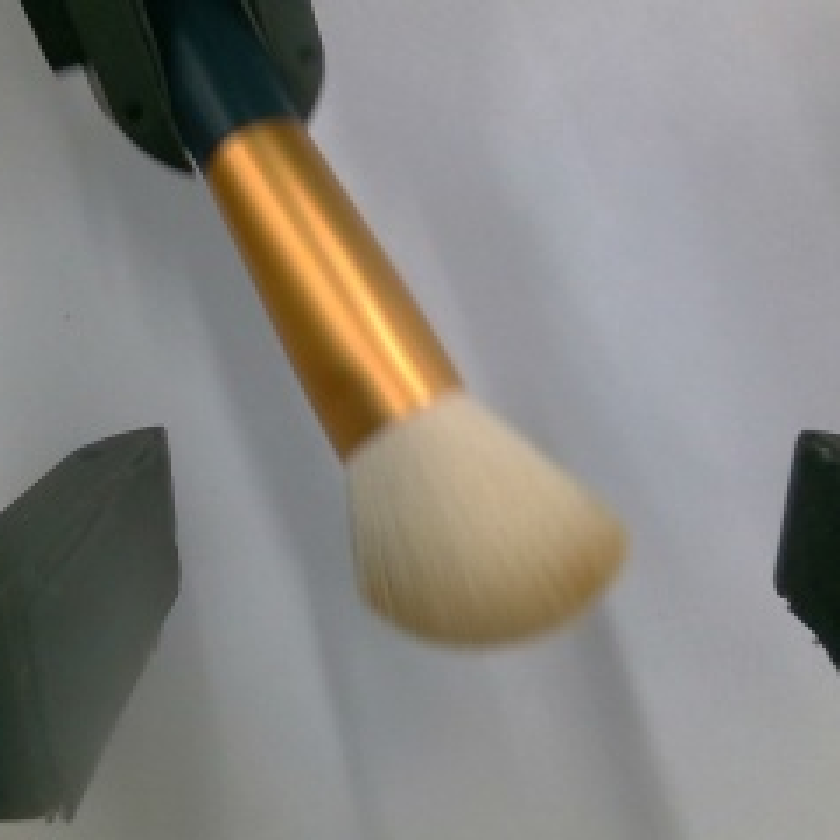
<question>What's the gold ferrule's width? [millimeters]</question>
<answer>Probably around 18 millimetres.</answer>
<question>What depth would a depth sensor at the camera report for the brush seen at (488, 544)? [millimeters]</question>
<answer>The depth is 91 millimetres.</answer>
